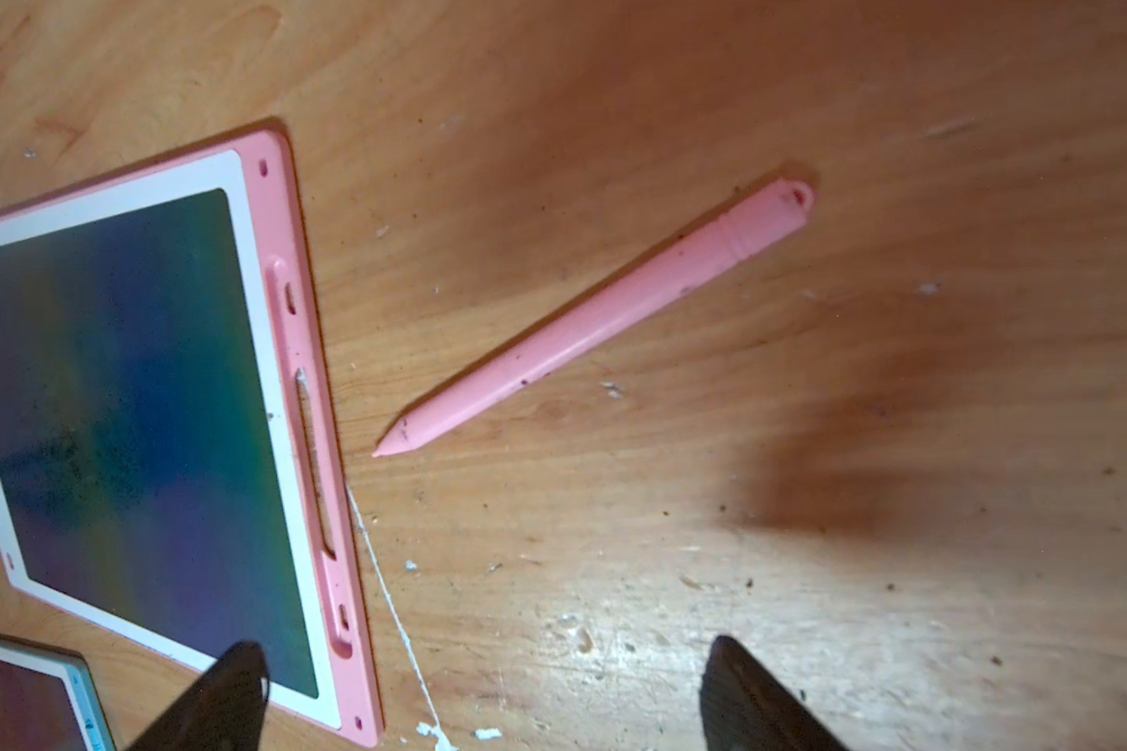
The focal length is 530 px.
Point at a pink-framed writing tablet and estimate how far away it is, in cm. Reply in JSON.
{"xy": [114, 395], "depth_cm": 22.4}
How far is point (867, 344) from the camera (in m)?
0.095
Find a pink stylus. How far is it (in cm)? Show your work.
Location: (596, 318)
Edges: (374, 455), (811, 189)
Apparent span = √((811 − 374)² + (455 − 189)²) = 512 px
Physical span ≈ 12.3 cm
Depth = focal length × physical span / apparent span = 530 × 12.3 / 512 = 12.7 cm
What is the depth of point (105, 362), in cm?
22.2
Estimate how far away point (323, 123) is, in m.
0.144
